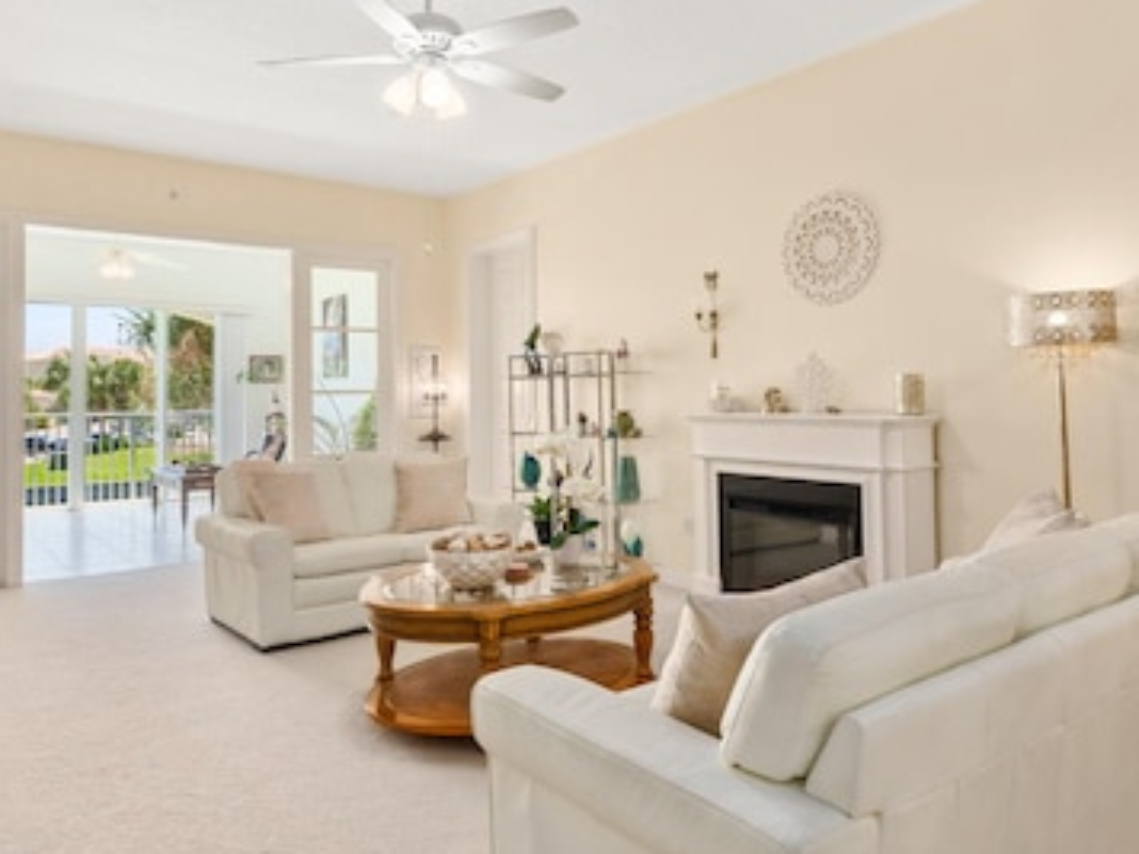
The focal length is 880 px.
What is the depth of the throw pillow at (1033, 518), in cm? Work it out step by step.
Opposite edges: (979, 550), (1085, 519)
True span ≈ 33.5 cm
Span in the image = √((1085 - 979)² + (550 - 519)²) = 110 px
Depth = focal length × true span / span in the image = 880 × 33.5 / 110 = 268.0 cm
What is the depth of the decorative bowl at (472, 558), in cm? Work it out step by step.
Opposite edges: (429, 555), (515, 555)
True span ≈ 33.0 cm
Span in the image = 515 - 429 = 86 px
Depth = focal length × true span / span in the image = 880 × 33.0 / 86 = 337.7 cm
